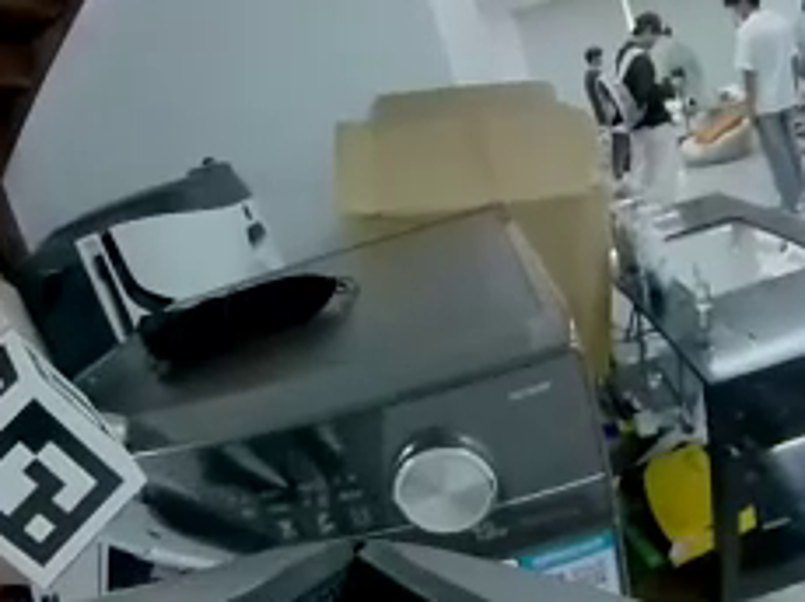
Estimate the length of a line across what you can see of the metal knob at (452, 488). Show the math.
Real size ≈ 6.2 cm
Edges: (393, 488), (495, 488)
Apparent size = 495 − 393 = 102 px
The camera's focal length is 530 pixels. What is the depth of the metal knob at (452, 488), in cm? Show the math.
Depth = focal length × real size / apparent size = 530 × 6.2 / 102 = 32.2 cm
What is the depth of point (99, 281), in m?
1.277
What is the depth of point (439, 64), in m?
1.595
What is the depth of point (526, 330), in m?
0.336
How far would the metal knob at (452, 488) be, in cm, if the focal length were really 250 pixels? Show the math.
Depth = focal length × real size / apparent size = 250 × 6.2 / 102 = 15.2 cm
